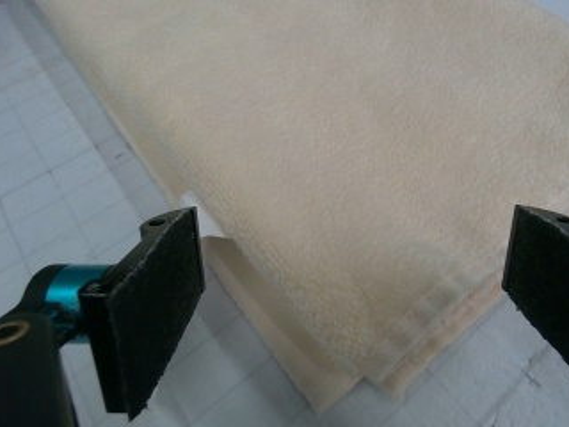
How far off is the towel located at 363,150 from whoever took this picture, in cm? 14.6
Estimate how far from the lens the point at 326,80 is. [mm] 168
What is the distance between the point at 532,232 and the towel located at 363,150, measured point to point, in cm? 7.3
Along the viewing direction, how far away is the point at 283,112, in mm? 158
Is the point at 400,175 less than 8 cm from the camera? No.
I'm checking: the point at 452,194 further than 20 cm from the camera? No.
